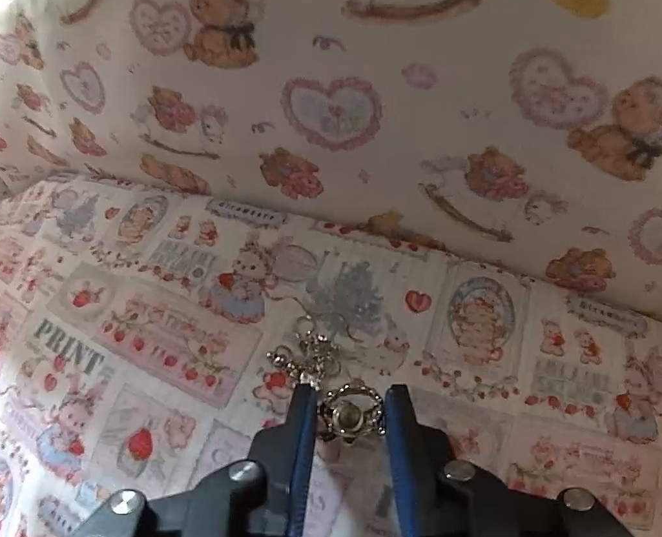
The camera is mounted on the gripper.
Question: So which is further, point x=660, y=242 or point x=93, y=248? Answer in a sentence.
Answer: Of point x=660, y=242 and point x=93, y=248, the one sitting further away is point x=93, y=248.

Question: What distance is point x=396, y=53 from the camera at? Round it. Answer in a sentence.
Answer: From the viewpoint of this photo, point x=396, y=53 is 10 centimeters away.

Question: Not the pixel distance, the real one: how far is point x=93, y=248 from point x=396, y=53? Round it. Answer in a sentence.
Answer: As the crow flies, point x=93, y=248 to point x=396, y=53 is 18 centimeters.

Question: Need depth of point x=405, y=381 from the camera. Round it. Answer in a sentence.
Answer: Along the camera's viewing axis, point x=405, y=381 is 14 centimeters out.

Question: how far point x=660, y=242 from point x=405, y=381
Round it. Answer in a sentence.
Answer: The segment joining point x=660, y=242 and point x=405, y=381 has a length of 11 centimeters.

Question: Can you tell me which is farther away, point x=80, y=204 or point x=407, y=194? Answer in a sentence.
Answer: Of point x=80, y=204 and point x=407, y=194, the one with the larger depth is point x=80, y=204.

